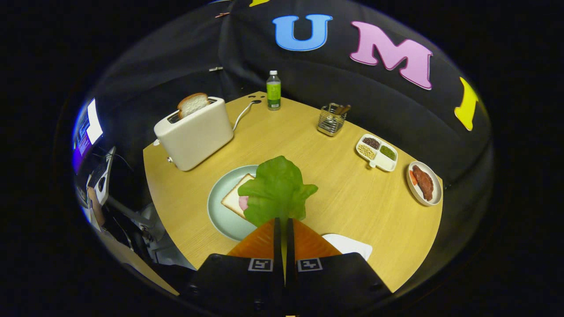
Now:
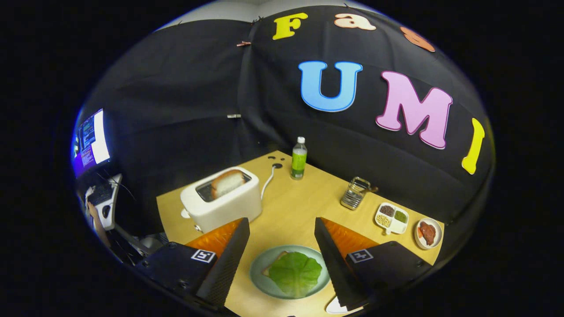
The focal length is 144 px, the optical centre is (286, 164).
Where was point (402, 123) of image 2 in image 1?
[379, 60]
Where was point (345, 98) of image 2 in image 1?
[317, 39]
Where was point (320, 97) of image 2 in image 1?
[294, 41]
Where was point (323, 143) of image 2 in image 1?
[302, 79]
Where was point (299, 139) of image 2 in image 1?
[272, 72]
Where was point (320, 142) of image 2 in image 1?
[298, 79]
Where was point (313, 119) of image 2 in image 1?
[290, 60]
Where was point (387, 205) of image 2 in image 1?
[372, 138]
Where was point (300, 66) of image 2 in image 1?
[274, 21]
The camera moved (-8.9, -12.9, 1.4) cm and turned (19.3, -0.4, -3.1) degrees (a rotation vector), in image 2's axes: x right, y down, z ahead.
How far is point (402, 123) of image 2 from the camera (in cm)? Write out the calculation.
Same point in image 1: (379, 60)
Lens distortion: too large to triangulate
Depth ≈ 42.0 cm
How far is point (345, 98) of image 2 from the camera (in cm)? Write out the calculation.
Same point in image 1: (317, 39)
Lens distortion: too large to triangulate
Depth ≈ 54.3 cm
